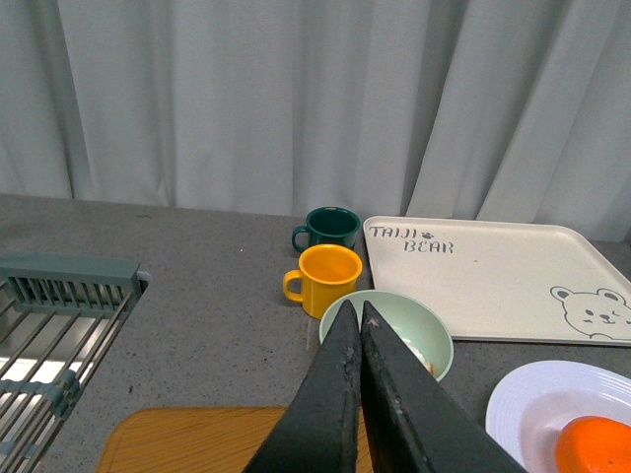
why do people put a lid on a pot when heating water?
It keeps the heat in so the water boils faster.

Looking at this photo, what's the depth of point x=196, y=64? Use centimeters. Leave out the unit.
56.4

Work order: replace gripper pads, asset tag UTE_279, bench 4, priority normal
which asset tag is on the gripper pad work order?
The asset tag is UTE_279.

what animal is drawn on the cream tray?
a bear face

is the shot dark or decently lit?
decently lit, soft even light

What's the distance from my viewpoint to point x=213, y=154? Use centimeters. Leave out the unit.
64.2

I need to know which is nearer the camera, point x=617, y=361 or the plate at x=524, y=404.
plate at x=524, y=404

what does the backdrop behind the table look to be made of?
grey fabric, like a curtain

